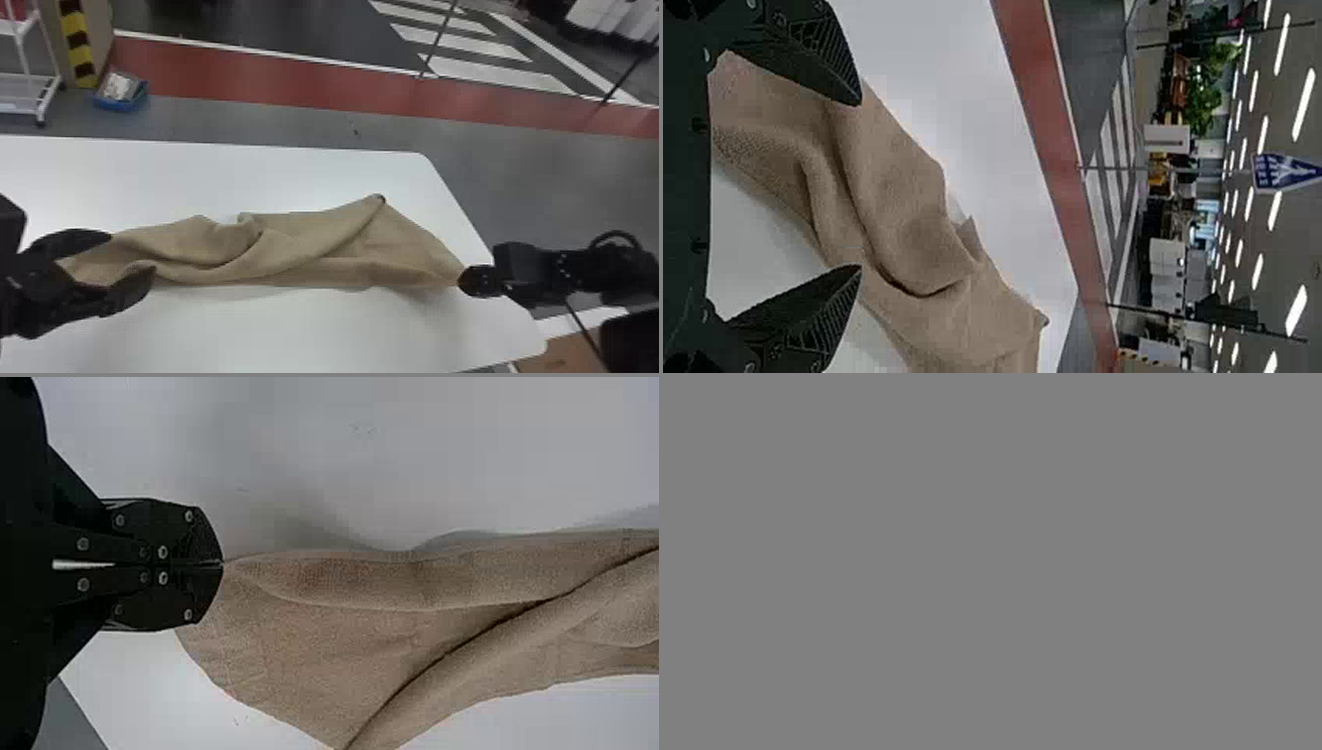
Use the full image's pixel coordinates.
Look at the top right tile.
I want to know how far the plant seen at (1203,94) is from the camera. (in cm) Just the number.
960.7
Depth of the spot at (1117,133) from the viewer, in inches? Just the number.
212.8
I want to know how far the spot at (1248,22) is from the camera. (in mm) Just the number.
5315
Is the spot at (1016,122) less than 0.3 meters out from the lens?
No
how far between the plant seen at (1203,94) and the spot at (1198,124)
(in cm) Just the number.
99.3
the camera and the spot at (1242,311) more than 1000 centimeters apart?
No
